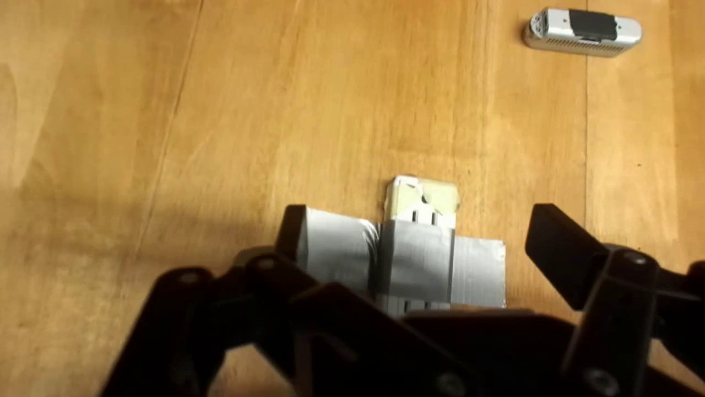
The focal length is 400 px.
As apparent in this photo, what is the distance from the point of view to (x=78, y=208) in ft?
0.871

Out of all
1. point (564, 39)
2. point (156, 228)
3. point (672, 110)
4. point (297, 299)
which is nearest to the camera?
point (297, 299)

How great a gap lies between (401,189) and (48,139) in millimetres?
239

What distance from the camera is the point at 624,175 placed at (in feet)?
1.045

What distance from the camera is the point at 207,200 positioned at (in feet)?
0.906

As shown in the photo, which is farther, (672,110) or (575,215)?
(672,110)

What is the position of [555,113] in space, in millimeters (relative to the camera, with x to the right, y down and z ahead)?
(161, -69, 323)

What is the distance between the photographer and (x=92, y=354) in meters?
0.249

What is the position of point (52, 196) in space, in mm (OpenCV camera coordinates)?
(-198, -3, 265)

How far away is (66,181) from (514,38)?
1.152 ft

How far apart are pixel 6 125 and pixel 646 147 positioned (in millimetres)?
471

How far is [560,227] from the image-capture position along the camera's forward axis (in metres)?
0.135

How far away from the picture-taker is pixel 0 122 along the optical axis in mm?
271

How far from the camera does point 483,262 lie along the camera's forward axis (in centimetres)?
29.0

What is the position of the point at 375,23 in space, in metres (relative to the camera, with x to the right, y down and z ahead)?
(0.017, -0.141, 0.322)

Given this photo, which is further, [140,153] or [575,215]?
[575,215]

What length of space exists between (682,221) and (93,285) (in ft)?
1.400

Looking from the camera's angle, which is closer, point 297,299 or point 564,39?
point 297,299

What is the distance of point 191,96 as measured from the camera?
0.953 ft

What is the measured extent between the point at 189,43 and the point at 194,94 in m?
0.041

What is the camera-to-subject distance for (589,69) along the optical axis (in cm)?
33.6

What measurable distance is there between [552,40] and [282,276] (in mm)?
313

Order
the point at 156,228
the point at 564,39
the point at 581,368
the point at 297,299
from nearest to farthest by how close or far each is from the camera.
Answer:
the point at 581,368 → the point at 297,299 → the point at 156,228 → the point at 564,39
